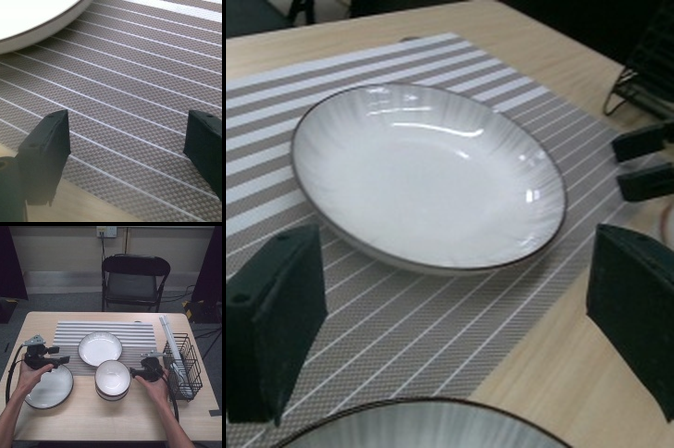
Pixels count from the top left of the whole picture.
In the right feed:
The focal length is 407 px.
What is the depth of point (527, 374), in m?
0.209
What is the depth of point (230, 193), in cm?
25.0
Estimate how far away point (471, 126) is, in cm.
32.7
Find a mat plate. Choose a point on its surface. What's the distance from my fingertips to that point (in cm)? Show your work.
Where the fingertips would meet: pixel (451, 250), depth ≈ 11.4 cm
Mat plate: pixel (426, 172), depth ≈ 29.5 cm
Ahead = object depth - fingertip depth = 29.5 - 11.4 = 18.1 cm
Right of the fingertips ≈ -0.3 cm
Down from the fingertips ≈ -4.5 cm
Total distance = √(ahead² + right² + down²) = √(18.1² + (-0.3)² + (-4.5)²) = 18.7 cm
